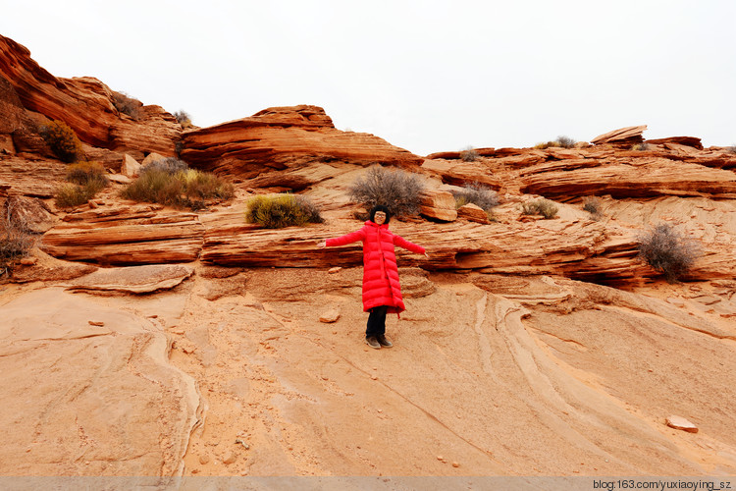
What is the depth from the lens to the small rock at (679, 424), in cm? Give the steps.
Opposite edges: (665, 420), (698, 428)
True span across the view ≈ 37.9 cm
Span in the image = √((698 − 665)² + (428 − 420)²) = 34 px
Focal length ≈ 310 px
Distance = focal length × true span ÷ span in the image = 310 × 37.9 ÷ 34 = 345.6 cm
